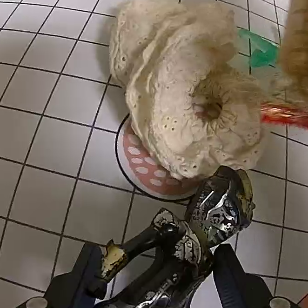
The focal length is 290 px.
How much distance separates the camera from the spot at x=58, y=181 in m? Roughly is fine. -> 0.15 m
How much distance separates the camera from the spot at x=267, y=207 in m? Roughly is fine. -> 0.16 m
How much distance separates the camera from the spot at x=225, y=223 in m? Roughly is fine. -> 0.11 m
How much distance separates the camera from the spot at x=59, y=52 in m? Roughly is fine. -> 0.18 m
